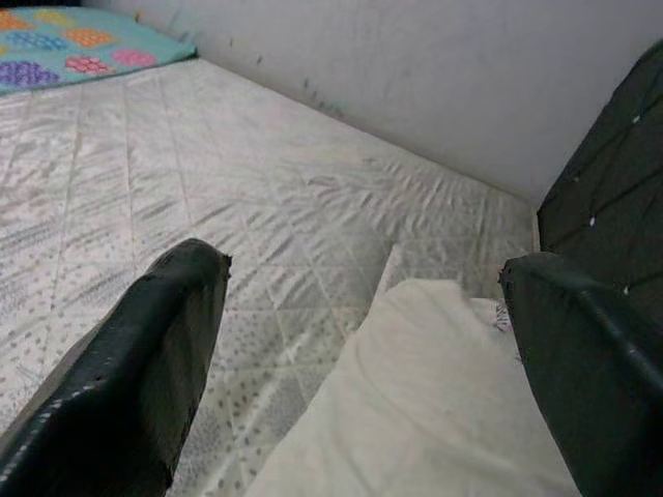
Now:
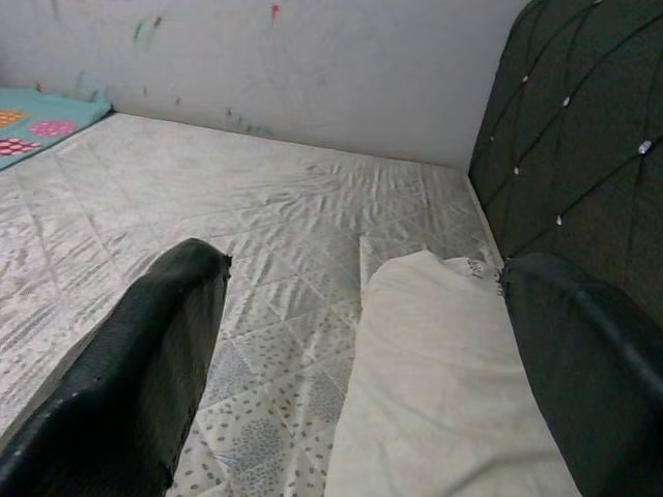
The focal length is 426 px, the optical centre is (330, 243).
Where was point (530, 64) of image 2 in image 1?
[647, 105]
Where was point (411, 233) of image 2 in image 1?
[451, 257]
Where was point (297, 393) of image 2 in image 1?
[258, 393]
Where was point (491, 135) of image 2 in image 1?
[576, 175]
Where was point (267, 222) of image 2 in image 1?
[301, 202]
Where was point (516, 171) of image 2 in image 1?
[592, 221]
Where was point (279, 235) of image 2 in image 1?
[307, 219]
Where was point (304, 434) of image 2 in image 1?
[246, 441]
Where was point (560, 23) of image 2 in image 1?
out of view
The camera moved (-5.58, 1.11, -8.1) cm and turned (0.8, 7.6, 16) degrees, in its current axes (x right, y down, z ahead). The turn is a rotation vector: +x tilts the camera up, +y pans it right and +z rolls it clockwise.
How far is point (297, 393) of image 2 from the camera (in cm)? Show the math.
Same point in image 1: (258, 393)
Lens distortion: small
Without the rotation = (258, 393) rotated by (-0.8, -7.6, -16) degrees = (245, 426)
Disparity in x = 245 - 297 = -52 px
Pixels from centre = 245 - 330 = -85 px
Depth = (focal length * move right - pixels from centre * move ahead) / disparity = (426 * (-5.58) - (-85) * (-8.1)) / (-52) = (-2377.08 - 688.5) / (-52) = -3065.58 / (-52) = 59.0 cm
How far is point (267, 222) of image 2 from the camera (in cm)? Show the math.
Same point in image 1: (301, 202)
Lens distortion: small
Without the rotation = (301, 202) rotated by (-0.8, -7.6, -16) degrees = (235, 225)
Disparity in x = 235 - 267 = -32 px
Pixels from centre = 235 - 330 = -95 px
Depth = (focal length * move right - pixels from centre * move ahead) / disparity = (426 * (-5.58) - (-95) * (-8.1)) / (-32) = (-2377.08 - 769.5) / (-32) = -3146.58 / (-32) = 98.3 cm
